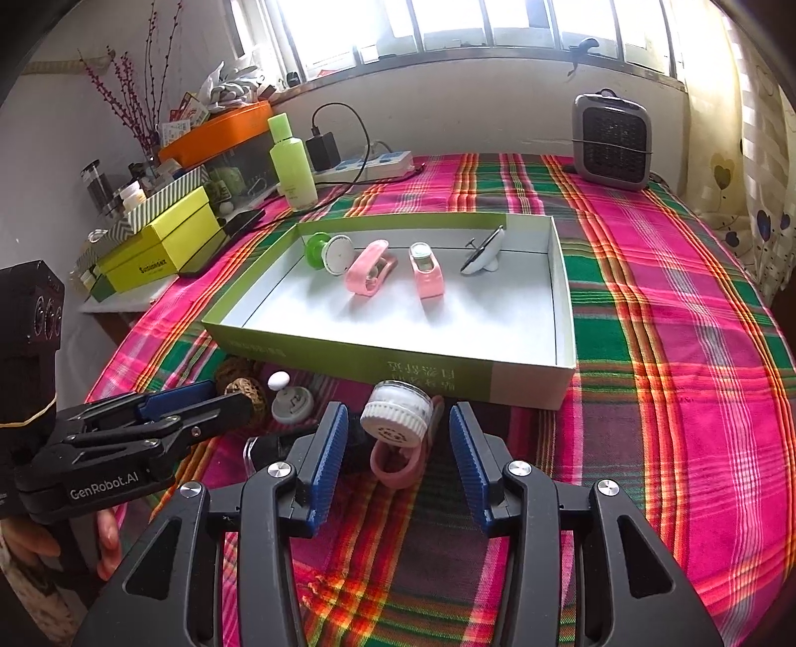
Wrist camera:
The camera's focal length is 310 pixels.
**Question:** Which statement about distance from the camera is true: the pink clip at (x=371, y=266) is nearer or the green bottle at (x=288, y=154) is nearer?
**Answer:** the pink clip is nearer

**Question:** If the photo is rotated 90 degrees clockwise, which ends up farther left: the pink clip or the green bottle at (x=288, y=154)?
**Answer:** the pink clip

